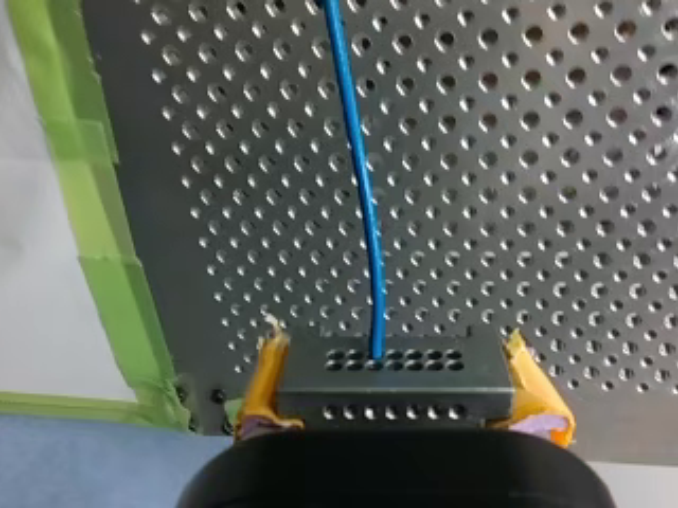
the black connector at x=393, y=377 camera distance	11 centimetres
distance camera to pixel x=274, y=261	39 centimetres
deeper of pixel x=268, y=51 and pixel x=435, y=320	Pixel x=435, y=320
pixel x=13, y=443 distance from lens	56 centimetres
